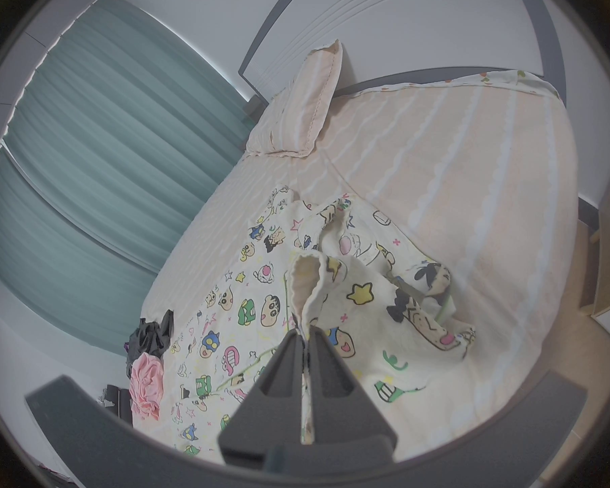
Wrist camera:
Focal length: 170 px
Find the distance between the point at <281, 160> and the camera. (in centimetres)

roughly 55.2 centimetres

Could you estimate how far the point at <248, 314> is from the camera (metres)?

roughly 0.282 metres

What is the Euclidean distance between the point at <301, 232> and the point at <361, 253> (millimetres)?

roughly 93 millimetres

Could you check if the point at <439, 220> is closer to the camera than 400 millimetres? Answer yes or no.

yes

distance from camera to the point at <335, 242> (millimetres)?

roughly 234 millimetres

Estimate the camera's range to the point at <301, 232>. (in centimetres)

roughly 26.1 centimetres

